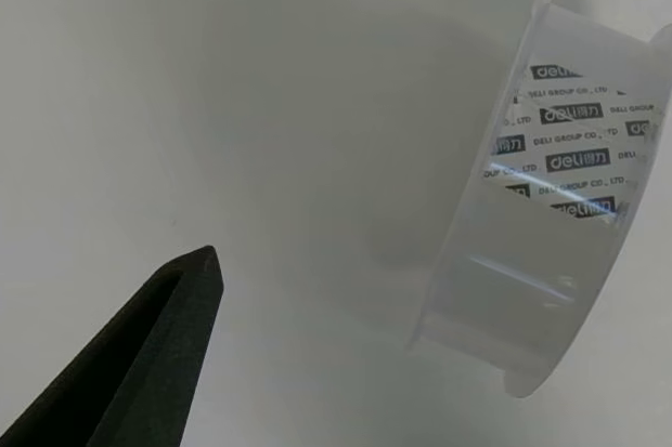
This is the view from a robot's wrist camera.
Q: I'd like to know the width of the white tape roll. (in meters) No need to be exact.
A: 0.04m
Q: What is the maximum extent of the white tape roll in meters? No need to be exact.
A: 0.08m
Q: how far away is the white tape roll from the camera in this shot
(in meters) No need to be exact.
A: 0.15m
